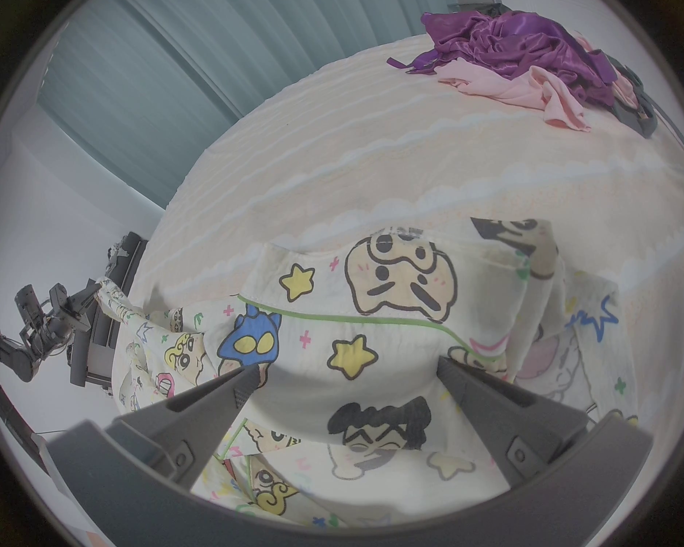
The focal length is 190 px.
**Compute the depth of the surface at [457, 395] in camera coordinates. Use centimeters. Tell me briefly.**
From where the picture was taken, the surface at [457, 395] is about 6.5 cm away.

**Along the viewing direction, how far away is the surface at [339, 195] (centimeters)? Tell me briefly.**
The surface at [339, 195] has a depth from the camera of 13.8 cm.

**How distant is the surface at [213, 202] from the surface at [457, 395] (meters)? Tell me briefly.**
Measured point to point, the surface at [457, 395] and the surface at [213, 202] are 0.396 m apart.

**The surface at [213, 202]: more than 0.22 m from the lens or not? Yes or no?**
Yes.

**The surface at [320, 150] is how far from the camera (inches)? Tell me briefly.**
The depth of the surface at [320, 150] is 7.3 in.

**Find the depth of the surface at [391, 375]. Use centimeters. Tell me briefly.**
The surface at [391, 375] appears at a camera distance of 7.7 cm.

